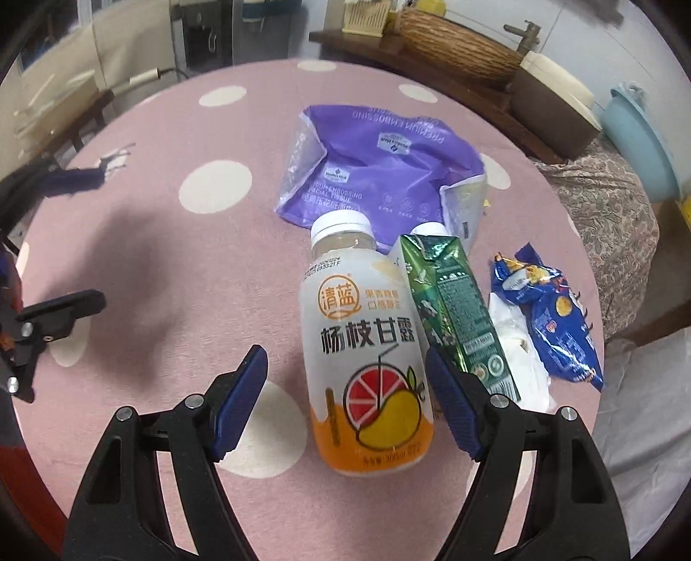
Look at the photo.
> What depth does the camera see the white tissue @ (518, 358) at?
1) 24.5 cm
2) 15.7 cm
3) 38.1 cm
2
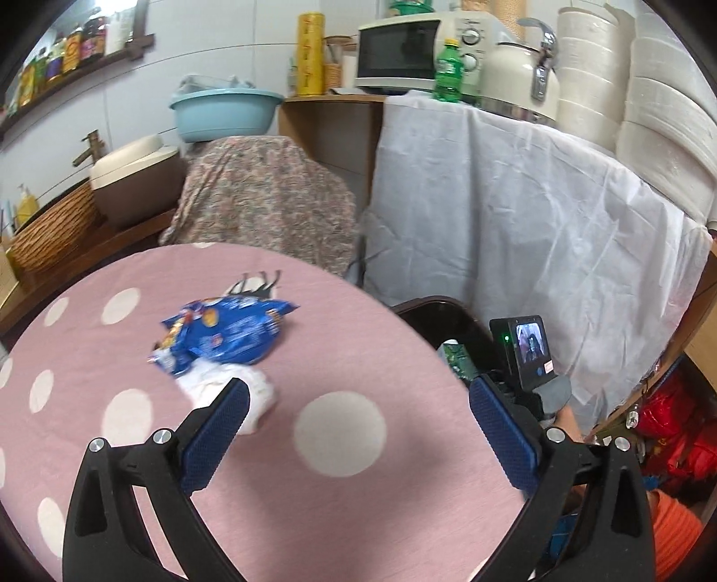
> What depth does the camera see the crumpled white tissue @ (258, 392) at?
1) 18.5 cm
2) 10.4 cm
1
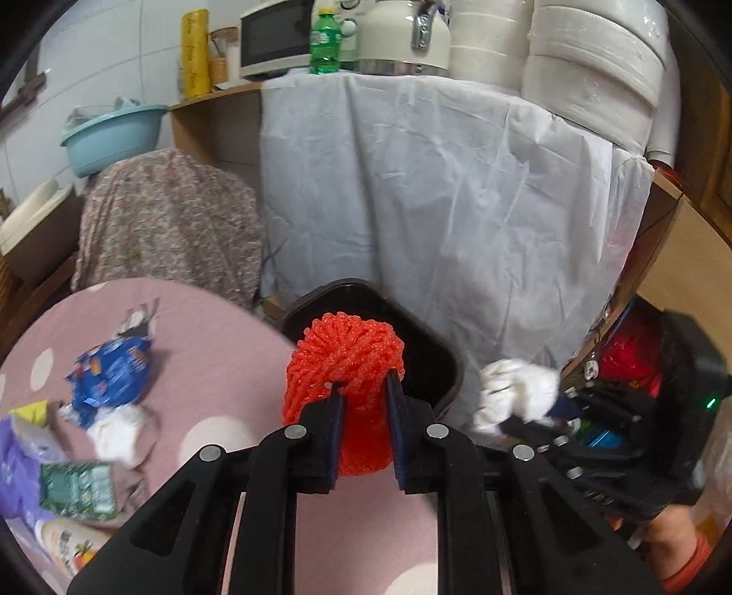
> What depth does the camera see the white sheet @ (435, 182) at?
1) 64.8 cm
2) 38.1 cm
2
